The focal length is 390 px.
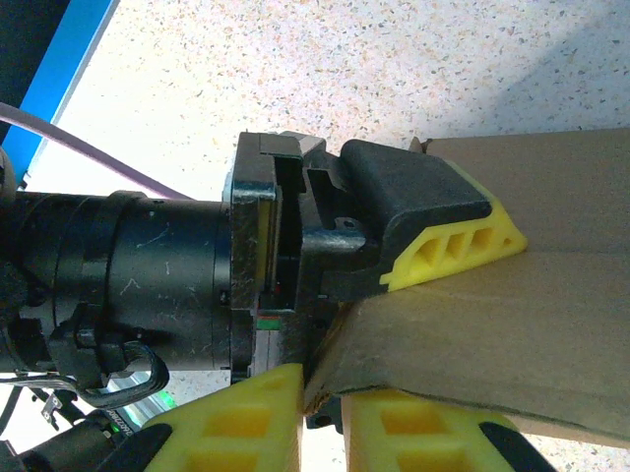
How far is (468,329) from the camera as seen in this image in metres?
0.09

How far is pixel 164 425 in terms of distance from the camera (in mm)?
63

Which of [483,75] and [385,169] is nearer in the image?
[385,169]

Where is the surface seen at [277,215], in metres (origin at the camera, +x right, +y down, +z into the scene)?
(-0.009, -0.005, 0.087)

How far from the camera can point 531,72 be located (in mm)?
244

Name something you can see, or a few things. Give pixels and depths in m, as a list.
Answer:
- box [561, 315]: 0.092 m

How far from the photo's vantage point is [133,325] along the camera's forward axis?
0.10 m

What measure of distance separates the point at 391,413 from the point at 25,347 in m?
0.10

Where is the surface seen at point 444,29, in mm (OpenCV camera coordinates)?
(88, -144, 261)

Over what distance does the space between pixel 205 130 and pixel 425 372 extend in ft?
0.98

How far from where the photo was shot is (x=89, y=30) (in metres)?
0.37

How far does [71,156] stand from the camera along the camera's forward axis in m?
0.38

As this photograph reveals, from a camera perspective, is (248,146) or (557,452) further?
(557,452)

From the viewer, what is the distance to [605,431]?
6.4 cm

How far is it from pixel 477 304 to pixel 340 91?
228mm

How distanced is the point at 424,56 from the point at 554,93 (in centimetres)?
8.7

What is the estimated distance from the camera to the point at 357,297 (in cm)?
9.9

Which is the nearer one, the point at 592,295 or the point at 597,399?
the point at 597,399
